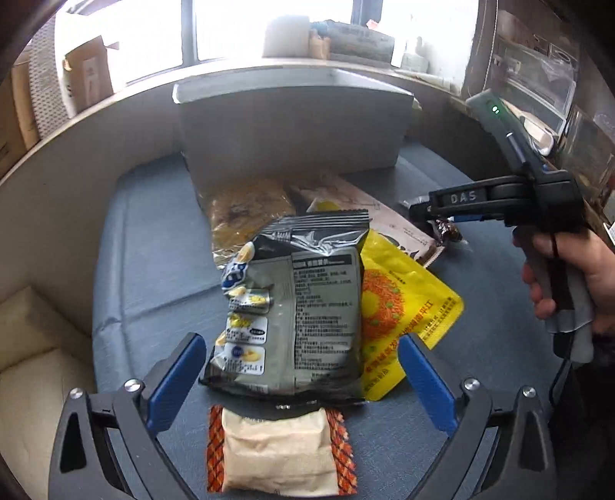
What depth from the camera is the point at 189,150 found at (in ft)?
0.581

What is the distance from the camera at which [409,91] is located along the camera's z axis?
1.390 ft

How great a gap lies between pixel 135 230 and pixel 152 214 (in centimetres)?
2.9

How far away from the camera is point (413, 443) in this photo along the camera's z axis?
0.113m

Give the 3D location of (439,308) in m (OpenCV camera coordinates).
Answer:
(0.089, 0.028, 0.135)

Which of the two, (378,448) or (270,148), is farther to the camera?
(270,148)

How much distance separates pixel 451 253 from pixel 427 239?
0.187 ft

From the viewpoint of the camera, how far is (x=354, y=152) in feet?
0.882

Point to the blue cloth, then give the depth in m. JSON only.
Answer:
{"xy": [154, 269], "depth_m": 0.184}

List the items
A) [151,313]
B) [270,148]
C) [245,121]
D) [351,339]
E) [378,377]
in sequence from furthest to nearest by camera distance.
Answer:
[270,148]
[245,121]
[151,313]
[378,377]
[351,339]

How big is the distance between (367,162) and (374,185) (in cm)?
4.1

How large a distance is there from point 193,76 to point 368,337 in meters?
0.415

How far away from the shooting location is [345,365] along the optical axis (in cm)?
11.2

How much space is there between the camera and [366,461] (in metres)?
0.107

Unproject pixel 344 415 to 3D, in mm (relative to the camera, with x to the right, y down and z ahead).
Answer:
(26, 95, 127)

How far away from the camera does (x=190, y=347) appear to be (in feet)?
0.298

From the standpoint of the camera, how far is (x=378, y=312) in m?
0.145

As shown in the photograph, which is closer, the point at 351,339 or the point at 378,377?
the point at 351,339

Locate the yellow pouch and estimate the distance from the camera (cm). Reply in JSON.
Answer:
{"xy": [407, 304], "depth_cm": 14.3}
